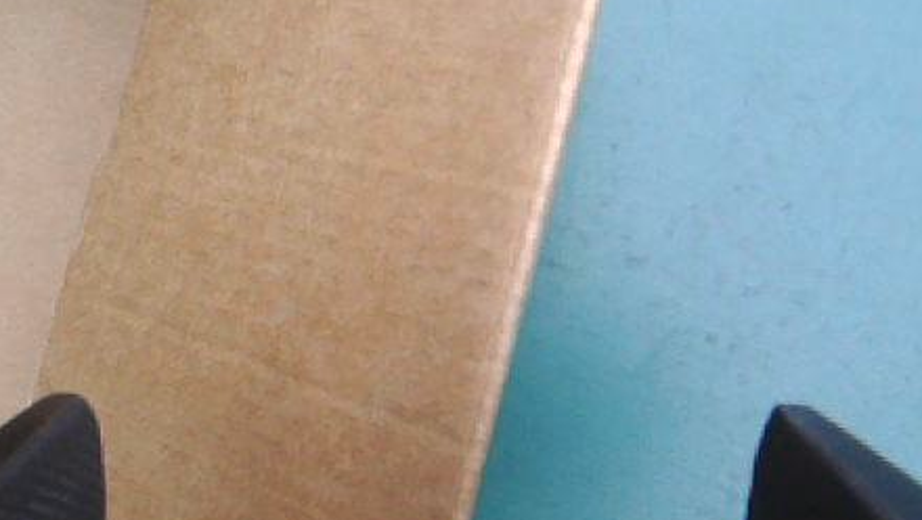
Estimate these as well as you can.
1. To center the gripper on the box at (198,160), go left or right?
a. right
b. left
b
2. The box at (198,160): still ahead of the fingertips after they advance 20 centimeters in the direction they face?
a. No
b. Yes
a
